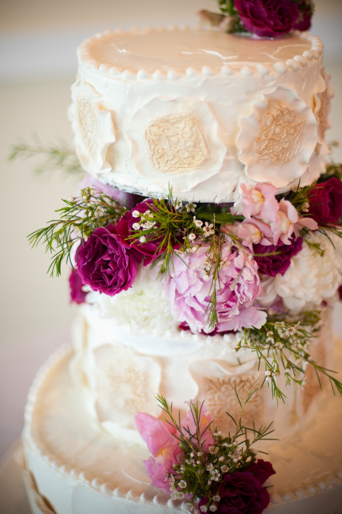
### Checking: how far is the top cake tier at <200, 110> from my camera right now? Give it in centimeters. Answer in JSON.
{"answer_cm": 52}

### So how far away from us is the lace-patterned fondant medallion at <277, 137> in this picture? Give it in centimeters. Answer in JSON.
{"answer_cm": 54}

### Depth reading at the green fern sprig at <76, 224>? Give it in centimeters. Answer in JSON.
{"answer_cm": 57}

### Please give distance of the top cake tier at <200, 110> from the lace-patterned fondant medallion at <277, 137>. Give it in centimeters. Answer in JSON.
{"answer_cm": 6}

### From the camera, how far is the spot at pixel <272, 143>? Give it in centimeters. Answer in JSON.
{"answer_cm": 54}

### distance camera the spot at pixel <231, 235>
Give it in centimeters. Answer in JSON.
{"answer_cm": 55}

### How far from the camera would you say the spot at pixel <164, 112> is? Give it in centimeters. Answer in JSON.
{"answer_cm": 53}

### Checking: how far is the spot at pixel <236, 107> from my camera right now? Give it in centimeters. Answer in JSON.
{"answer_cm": 53}

